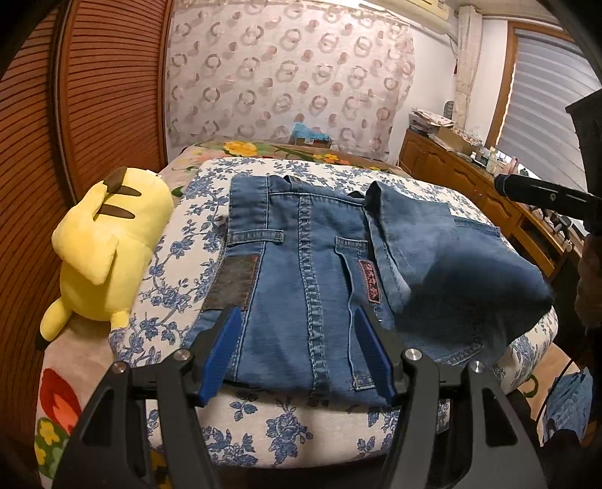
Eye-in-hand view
Give a pixel on any hem, and its distance along the optical axis in centimetres.
[376, 192], 26.3 cm
Kindly provide the distance between pixel [443, 412] and the yellow plush toy at [109, 248]. I need it in centimetres.
50.9
Point to the blue-flowered cushion, then give the depth in centimetres.
[286, 425], 12.3 cm
Check whether the camera can see a red label. Answer yes or no.
yes
